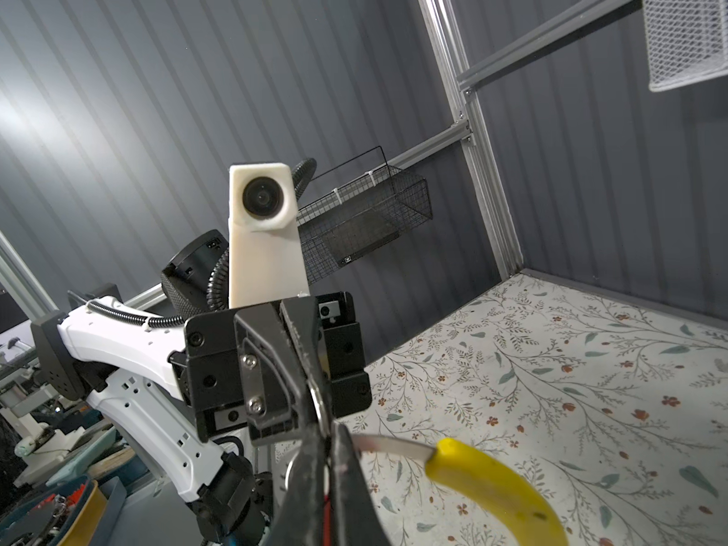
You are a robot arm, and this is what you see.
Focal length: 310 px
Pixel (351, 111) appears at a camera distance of 27.1 in.
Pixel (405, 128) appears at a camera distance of 29.0 in.
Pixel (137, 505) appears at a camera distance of 25.2 in.
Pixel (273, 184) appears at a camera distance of 6.4 in.
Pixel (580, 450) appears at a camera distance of 17.1 in.
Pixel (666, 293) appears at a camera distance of 23.6 in.
